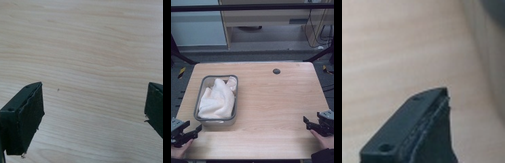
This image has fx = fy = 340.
Is it pixel (455, 51) or pixel (419, 121) that's farther from the camera?
Answer: pixel (455, 51)
the depth at pixel (355, 90)?
Answer: roughly 20.1 centimeters
Which is further into the scene, pixel (358, 16) or pixel (355, 159)?
Answer: pixel (358, 16)
Which of pixel (400, 25) and pixel (475, 93) is at the front, depth-wise?
Answer: pixel (475, 93)
how far pixel (419, 121) from pixel (355, 159)
Answer: roughly 10.0 centimeters
